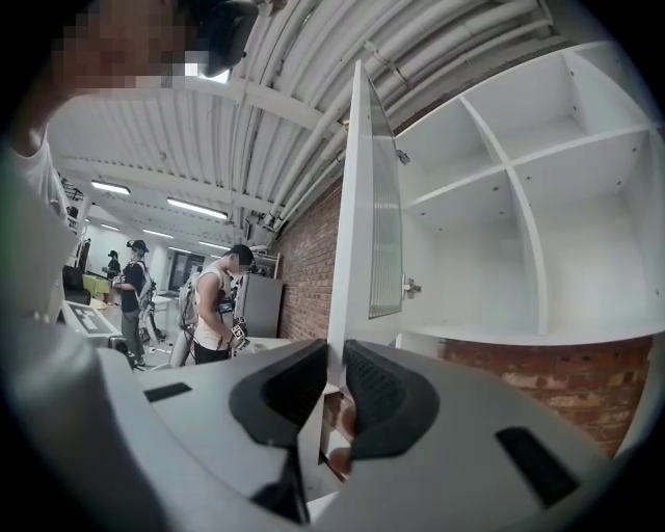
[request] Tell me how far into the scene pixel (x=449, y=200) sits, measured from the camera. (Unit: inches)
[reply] Estimated at 12.4 in.
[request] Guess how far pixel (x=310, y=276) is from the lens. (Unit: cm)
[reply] 162.4 cm.
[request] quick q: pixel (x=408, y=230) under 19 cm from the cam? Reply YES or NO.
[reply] NO
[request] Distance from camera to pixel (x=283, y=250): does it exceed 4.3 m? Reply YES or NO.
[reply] NO
